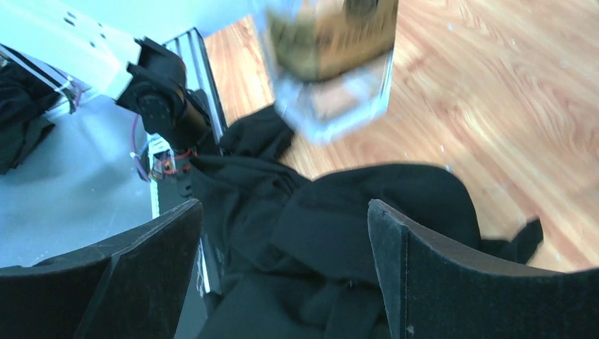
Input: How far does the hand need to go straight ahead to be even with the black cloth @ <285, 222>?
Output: 6.8 centimetres
